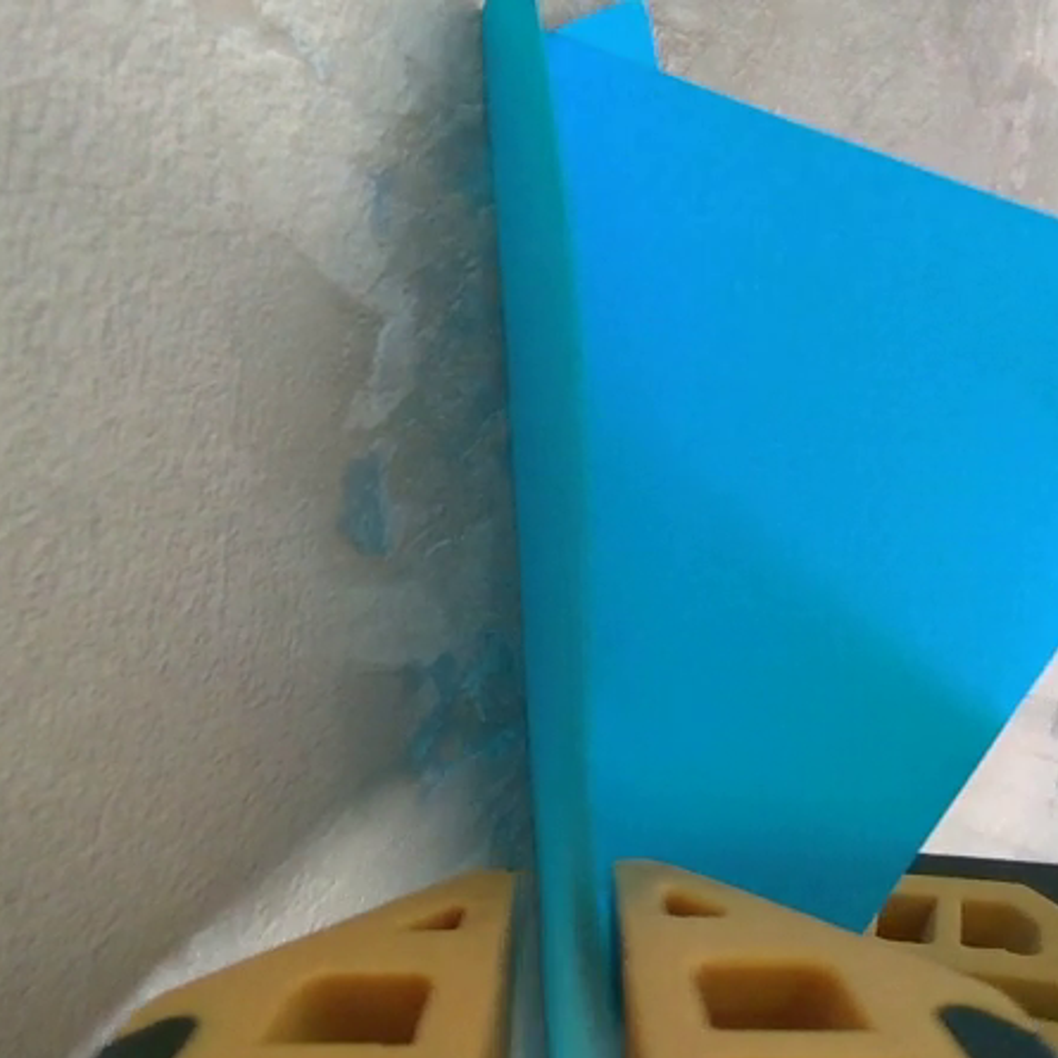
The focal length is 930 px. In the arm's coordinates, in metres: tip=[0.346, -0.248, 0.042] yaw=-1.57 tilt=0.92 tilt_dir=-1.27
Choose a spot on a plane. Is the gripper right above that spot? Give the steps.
Plane: pixel (845, 476)
Where the gripper would land: (390, 825)
Gap right in the image ≈ 0.035 m
Gap up in the image ≈ 0.041 m
Image right, in the arm's axes = (cos(yaw), sin(yaw)) = (cos(-1.57), sin(-1.57)) = (0.001, -1.000)
Image up, in the arm's axes = (-sin(yaw), cos(yaw)) = (1.000, 0.001)
Move = gap right × image right + gap up × image up = 0.035 × (0.001, -1.000) + 0.041 × (1.000, 0.001) = (0.041, -0.035) m
Target = tip + move = (0.346, -0.248) + (0.041, -0.035) = (0.387, -0.283) m
Length of the move = √(0.041² + (-0.035)²) = 0.054 m
Lined up (within 0.02 m)? 0.054 ≥ 0.02, so no
